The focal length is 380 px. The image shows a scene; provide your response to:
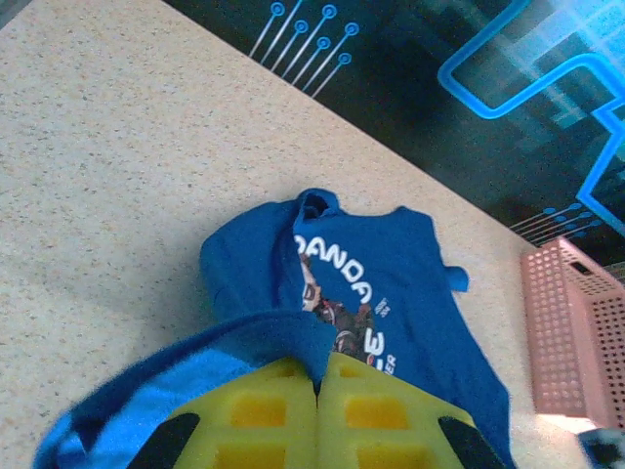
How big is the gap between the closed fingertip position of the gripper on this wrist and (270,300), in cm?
29.0

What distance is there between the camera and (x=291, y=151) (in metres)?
0.53

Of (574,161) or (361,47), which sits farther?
(574,161)

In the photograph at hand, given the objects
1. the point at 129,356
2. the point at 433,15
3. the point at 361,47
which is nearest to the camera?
the point at 129,356

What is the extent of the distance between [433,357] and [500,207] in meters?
0.38

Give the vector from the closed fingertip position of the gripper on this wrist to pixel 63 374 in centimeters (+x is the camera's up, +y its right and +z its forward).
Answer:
(-7.7, -19.9, 20.5)

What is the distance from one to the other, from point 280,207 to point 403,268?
0.21 meters

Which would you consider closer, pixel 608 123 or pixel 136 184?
pixel 136 184

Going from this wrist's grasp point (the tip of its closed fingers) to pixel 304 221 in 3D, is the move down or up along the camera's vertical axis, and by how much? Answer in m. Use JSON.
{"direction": "up", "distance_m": 0.049}

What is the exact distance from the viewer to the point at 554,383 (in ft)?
1.99

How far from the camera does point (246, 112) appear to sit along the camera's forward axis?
50.8cm

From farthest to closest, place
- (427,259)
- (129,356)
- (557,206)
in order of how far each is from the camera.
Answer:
1. (557,206)
2. (427,259)
3. (129,356)

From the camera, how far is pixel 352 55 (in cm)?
52.6

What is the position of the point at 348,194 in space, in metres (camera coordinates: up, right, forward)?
(0.057, 0.052, 0.558)

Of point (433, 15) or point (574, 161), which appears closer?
point (433, 15)

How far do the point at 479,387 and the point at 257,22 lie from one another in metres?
0.59

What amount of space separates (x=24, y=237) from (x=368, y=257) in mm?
374

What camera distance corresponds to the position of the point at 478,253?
2.269 ft

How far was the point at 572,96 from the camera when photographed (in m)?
0.53

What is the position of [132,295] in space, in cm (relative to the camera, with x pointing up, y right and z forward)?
(-5.7, -16.6, 34.8)

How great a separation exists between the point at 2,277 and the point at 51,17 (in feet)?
0.95

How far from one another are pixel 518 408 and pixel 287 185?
1.641 feet

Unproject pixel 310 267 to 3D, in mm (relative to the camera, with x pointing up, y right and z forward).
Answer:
(-40, -3, 456)

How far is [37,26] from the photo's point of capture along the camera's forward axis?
391 millimetres

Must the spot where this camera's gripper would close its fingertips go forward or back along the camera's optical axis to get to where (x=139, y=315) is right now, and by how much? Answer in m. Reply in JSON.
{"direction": "forward", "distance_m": 0.252}

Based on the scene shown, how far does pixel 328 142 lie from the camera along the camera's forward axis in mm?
578

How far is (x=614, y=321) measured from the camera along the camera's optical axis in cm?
79.7
